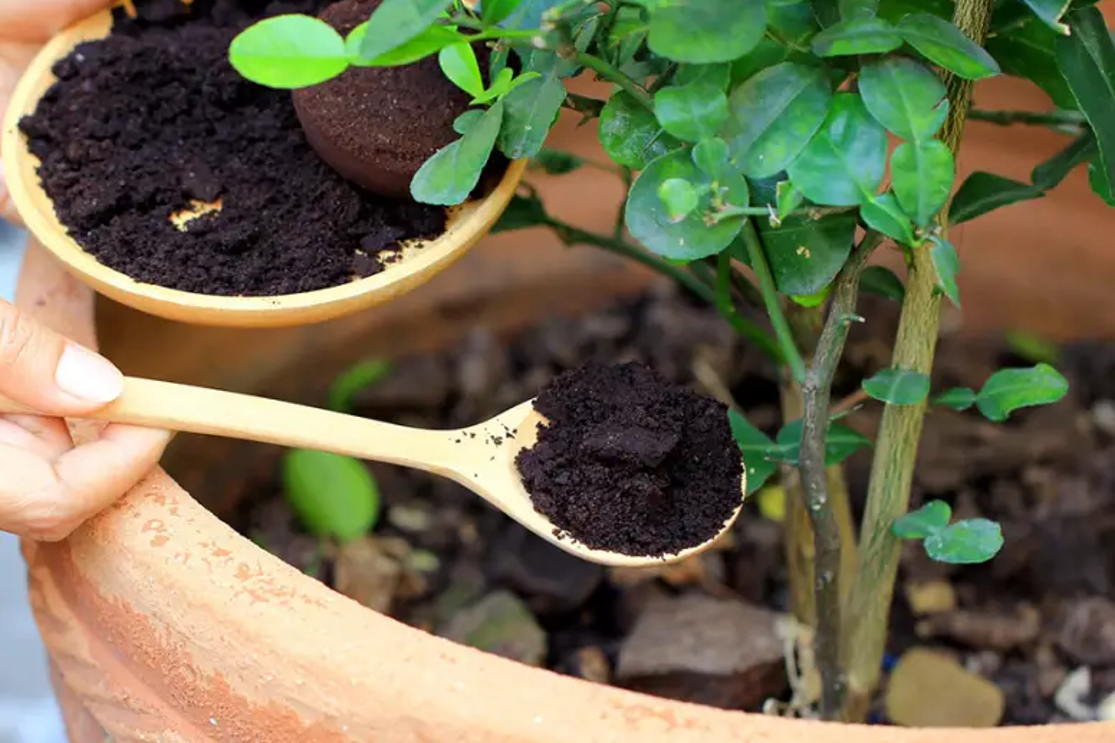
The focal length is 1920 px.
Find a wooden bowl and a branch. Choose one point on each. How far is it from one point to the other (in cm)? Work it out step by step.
Wooden bowl: pixel (209, 305), depth ≈ 45.8 cm
Branch: pixel (821, 469), depth ≈ 43.2 cm
Difference in the image plane ≈ 14.6 cm
Depth difference = 45.8 − 43.2 = 2.6 cm
Straight-line distance = √(difference in the image plane² + depth difference²) = √(14.6² + 2.6²) = 14.8 cm
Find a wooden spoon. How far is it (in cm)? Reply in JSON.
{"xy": [322, 434], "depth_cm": 44.0}
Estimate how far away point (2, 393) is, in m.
0.434
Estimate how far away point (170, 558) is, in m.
0.413
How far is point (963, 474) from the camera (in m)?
0.599
